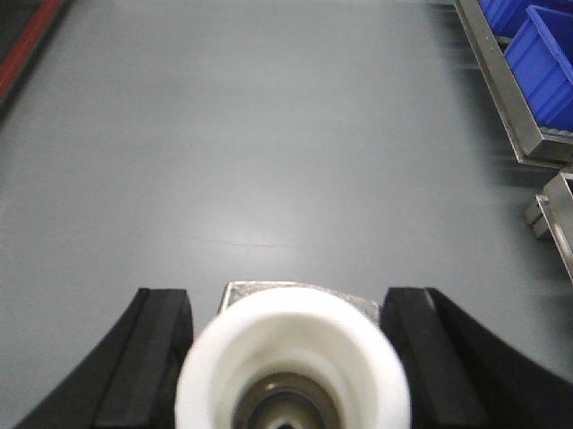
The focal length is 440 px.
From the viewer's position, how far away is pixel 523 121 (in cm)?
130.4

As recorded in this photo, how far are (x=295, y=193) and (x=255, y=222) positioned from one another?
6.77 inches

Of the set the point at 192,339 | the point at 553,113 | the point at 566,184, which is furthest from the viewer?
the point at 553,113

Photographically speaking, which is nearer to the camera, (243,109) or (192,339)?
(192,339)

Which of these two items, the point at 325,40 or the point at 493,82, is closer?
the point at 493,82

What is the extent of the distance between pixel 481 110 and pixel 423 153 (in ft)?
1.211

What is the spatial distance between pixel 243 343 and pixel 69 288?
127.0 centimetres

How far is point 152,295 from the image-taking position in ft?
0.379

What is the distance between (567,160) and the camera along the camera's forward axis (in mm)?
1261

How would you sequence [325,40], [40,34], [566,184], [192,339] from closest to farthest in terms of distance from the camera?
[192,339], [566,184], [40,34], [325,40]

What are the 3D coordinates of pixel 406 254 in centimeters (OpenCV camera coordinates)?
(36.7, 16.7, 135.2)

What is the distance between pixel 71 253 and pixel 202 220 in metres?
0.382

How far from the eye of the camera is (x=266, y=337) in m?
0.112

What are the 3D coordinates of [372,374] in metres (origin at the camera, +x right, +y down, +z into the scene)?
(0.019, 0.038, 0.096)

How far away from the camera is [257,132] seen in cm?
160.7

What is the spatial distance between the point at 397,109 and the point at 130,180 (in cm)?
102.6

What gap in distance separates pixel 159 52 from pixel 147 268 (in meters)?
0.991

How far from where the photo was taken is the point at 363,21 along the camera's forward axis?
6.784 feet

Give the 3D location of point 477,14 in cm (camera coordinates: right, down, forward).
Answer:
(69.2, -67.0, 160.7)

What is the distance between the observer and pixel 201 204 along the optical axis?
4.627ft

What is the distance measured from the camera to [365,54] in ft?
6.303

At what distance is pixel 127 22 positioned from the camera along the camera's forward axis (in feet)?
6.349

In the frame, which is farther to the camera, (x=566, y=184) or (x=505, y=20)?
(x=505, y=20)
